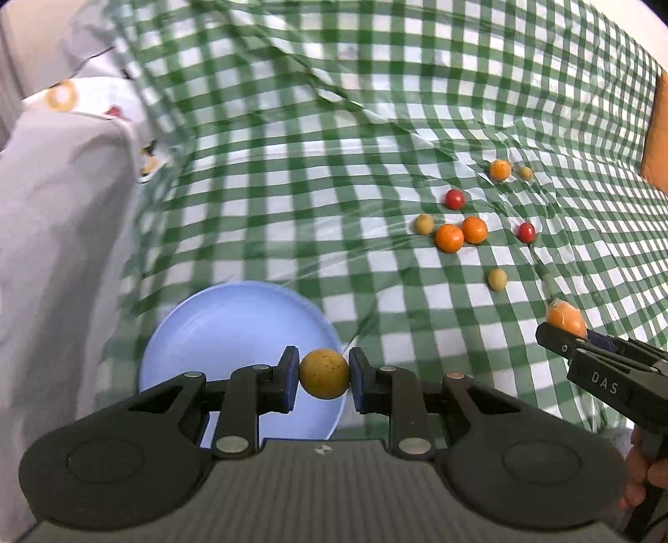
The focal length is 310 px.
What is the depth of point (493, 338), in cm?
31.6
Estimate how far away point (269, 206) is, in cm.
40.6
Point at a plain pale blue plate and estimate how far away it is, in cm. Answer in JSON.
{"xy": [228, 327], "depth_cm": 30.6}
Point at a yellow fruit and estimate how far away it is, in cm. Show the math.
Pixel: (323, 368)
Edges: (324, 348), (324, 399)
Span in the image = 399 − 348 = 51 px
Physical span ≈ 2.2 cm
Depth = focal length × physical span ÷ span in the image = 310 × 2.2 ÷ 51 = 13.4 cm
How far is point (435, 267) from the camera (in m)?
0.367
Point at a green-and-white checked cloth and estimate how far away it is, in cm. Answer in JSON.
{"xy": [316, 125], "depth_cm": 48.0}
